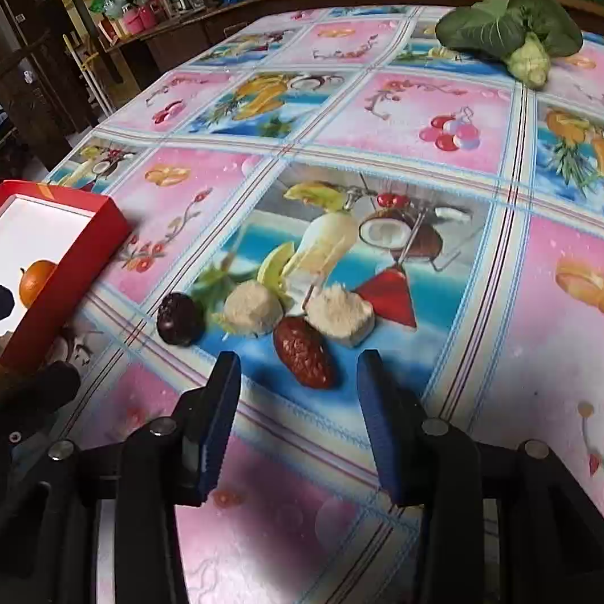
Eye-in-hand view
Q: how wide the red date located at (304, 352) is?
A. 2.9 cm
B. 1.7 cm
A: B.
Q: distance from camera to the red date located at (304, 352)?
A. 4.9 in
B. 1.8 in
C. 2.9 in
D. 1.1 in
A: A.
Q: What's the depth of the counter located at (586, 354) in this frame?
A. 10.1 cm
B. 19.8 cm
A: A.
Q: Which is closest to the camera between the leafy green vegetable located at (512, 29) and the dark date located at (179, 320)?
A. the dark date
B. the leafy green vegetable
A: A.
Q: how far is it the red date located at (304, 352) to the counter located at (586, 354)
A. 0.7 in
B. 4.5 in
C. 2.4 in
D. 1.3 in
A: B.
